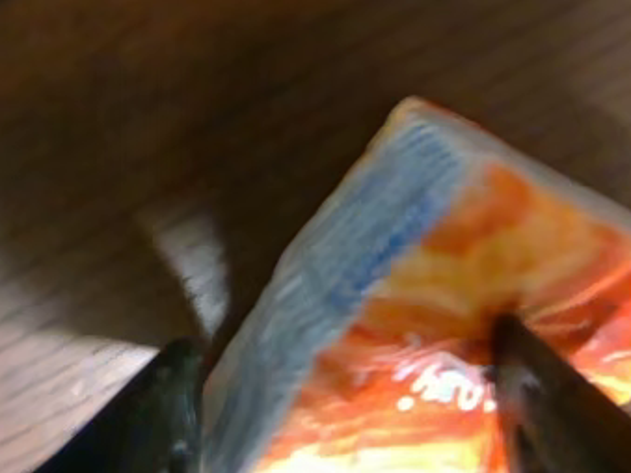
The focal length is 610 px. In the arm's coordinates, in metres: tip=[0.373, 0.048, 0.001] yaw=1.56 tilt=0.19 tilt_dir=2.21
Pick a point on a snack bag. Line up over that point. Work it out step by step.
Snack bag: at (456, 237)
Going straight down, the gripper lands at: (324, 383)
Offset right in the image ~ 0.016 m
Offset up in the image ~ 0.028 m
Image right, in the arm's axes = (cos(yaw), sin(yaw)) = (cos(1.56), sin(1.56)) = (0.011, 1.000)
Image up, in the arm's axes = (-sin(yaw), cos(yaw)) = (-1.000, 0.011)
Move = offset right * image right + offset up * image up = 0.016 * (0.011, 1.000) + 0.028 * (-1.000, 0.011) = (-0.028, 0.016) m
Target = tip + move = (0.373, 0.048) + (-0.028, 0.016) = (0.345, 0.064) m
Distance to move = sqrt((-0.028)**2 + 0.016**2) = 0.032 m
Already lined up (within 0.02 m)? 0.032 >= 0.02, so no
